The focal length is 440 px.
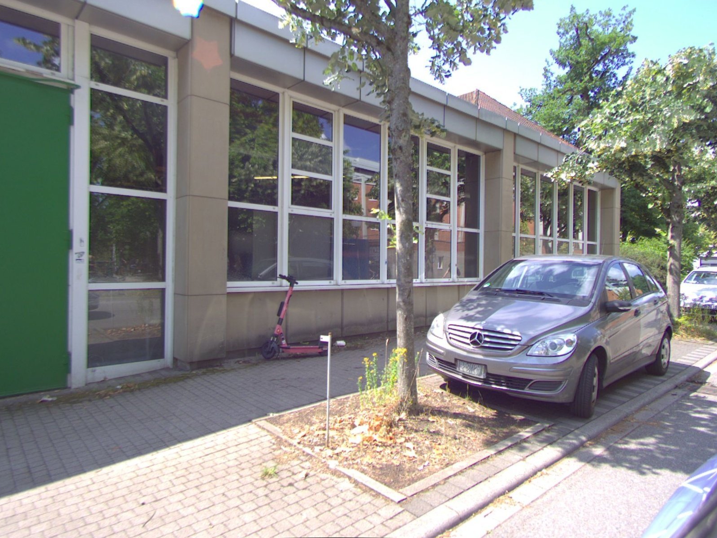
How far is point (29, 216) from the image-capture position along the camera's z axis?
4830 mm

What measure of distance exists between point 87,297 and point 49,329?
51cm

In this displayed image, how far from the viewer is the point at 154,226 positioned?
19.0 ft

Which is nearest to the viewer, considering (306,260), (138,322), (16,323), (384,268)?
(16,323)

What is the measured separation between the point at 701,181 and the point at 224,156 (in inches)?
657

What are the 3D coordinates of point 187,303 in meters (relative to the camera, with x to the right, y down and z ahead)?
(-2.19, 0.43, 5.60)

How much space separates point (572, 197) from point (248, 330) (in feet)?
48.8

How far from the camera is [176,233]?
590cm

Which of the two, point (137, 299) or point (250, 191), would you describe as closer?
point (137, 299)

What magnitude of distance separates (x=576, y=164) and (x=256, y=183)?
775 inches

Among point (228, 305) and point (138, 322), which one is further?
point (228, 305)

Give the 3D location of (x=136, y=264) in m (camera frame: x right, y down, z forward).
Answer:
(-2.88, -0.06, 5.64)

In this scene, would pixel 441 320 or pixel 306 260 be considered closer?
pixel 441 320

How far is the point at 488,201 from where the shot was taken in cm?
1105

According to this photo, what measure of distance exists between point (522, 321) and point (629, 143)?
6.05 meters

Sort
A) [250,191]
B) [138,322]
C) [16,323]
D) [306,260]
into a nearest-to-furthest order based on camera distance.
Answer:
1. [16,323]
2. [138,322]
3. [306,260]
4. [250,191]

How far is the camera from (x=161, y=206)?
19.1 feet

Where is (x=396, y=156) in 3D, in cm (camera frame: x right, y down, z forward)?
(34, -99, 405)

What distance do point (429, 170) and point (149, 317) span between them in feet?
24.5

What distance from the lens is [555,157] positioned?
12.3 m

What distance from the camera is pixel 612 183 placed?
51.0 ft

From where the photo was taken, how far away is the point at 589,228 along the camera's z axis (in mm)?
16753

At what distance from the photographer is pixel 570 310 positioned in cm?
464
